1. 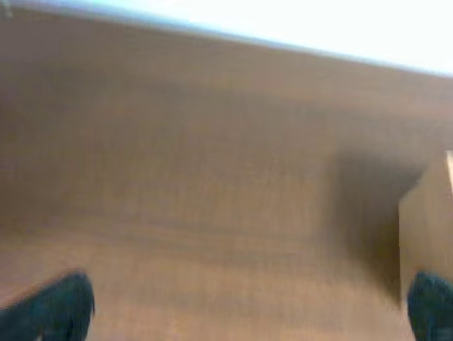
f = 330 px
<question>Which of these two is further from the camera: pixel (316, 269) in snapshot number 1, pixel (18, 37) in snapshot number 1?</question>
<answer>pixel (18, 37) in snapshot number 1</answer>
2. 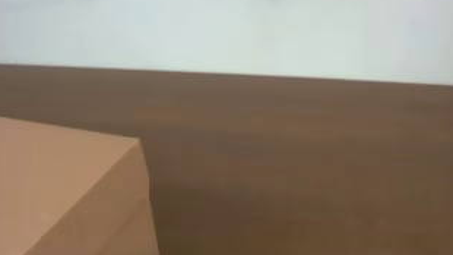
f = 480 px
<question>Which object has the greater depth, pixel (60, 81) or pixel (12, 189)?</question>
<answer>pixel (60, 81)</answer>
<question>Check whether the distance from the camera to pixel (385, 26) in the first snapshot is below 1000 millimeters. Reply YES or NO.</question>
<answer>YES</answer>
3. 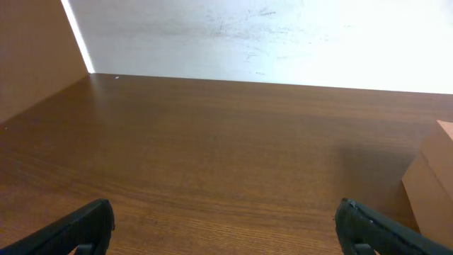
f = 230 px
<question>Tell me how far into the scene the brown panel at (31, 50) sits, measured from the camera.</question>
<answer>531 millimeters</answer>
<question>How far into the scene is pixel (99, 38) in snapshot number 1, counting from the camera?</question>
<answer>558 millimeters</answer>
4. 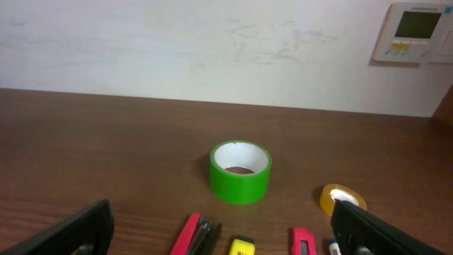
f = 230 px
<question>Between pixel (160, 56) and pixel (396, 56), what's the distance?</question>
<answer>574 millimeters</answer>
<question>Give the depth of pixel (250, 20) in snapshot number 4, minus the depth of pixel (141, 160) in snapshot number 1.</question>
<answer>126 millimeters</answer>
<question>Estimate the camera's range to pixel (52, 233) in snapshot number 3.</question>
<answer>65 millimeters</answer>
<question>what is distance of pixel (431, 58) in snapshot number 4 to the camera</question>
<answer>542 millimeters</answer>
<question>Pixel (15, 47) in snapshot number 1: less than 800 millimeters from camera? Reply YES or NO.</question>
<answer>YES</answer>
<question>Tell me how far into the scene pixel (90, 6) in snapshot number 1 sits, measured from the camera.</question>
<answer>592 millimeters</answer>
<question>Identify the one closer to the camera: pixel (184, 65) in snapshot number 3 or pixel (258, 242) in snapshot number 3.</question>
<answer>pixel (258, 242) in snapshot number 3</answer>
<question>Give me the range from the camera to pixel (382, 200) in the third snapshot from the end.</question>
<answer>392 millimeters</answer>
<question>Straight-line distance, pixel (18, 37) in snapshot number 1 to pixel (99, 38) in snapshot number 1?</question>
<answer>121 millimeters</answer>
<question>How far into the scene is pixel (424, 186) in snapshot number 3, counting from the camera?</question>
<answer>270 millimeters</answer>
